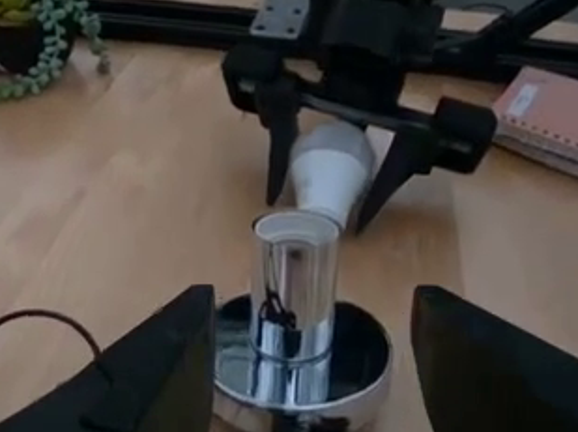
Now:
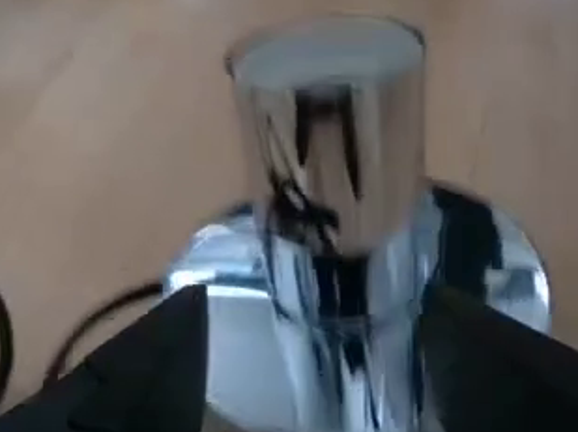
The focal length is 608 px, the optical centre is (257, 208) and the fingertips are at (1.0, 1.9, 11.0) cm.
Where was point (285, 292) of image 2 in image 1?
[266, 346]
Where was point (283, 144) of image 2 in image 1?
[275, 272]
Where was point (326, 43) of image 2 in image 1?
[297, 229]
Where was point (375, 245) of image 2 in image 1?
[311, 325]
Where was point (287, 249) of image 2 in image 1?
[270, 325]
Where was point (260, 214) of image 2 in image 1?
[257, 308]
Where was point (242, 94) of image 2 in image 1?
[258, 242]
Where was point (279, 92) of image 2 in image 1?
[277, 244]
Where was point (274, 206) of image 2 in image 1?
[265, 304]
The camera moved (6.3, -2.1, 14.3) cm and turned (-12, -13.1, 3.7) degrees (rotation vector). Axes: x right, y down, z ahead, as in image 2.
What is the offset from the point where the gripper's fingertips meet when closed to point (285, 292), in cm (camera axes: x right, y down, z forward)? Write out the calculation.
In image 1: (266, 346)
Lens distortion: small
Corrected for the turn = (266, 346) rotated by (12, 13.1, -3.7) degrees = (411, 213)
Parallax in x = 411 - 285 = 126 px
Pixels from centre = 411 - 257 = 154 px
Depth = (focal length · move right - pixels from centre · move ahead) / parallax = (608 · 6.3 - 154 · 14.3) / 126 = (3830.4 - 2202.2) / 126 = 1628.2 / 126 = 12.9 cm
Right of the camera = (x - centre x) · depth / focal length = (285 - 257) · 12.9 / 608 = 0.6 cm
Down from the camera = (y - centre y) · depth / focal length = (292 - 208) · 12.9 / 608 = 1.8 cm
Offset = (right, down, depth) - fingertips = (0.6, 1.8, 12.9) - (1.0, 1.9, 11.0) = (-0.4, -0.1, 1.9) cm
Would the fingertips close on that exact spot? no
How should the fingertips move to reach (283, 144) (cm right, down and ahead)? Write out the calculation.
In image 1: (275, 272)
Lens distortion: small
Corrected for the turn = (275, 272) rotated by (12, 13.1, -3.7) degrees = (418, 138)
Parallax in x = 418 - 283 = 135 px
Pixels from centre = 418 - 257 = 161 px
Depth = (focal length · move right - pixels from centre · move ahead) / parallax = (608 · 6.3 - 161 · 14.3) / 135 = (3830.4 - 2302.3) / 135 = 1528.1 / 135 = 11.3 cm
Right of the camera = (x - centre x) · depth / focal length = (283 - 257) · 11.3 / 608 = 0.5 cm
Down from the camera = (y - centre y) · depth / focal length = (144 - 208) · 11.3 / 608 = -1.2 cm
Offset = (right, down, depth) - fingertips = (0.5, -1.2, 11.3) - (1.0, 1.9, 11.0) = (-0.5, -3.1, 0.3) cm
Would the fingertips close on that exact spot? no
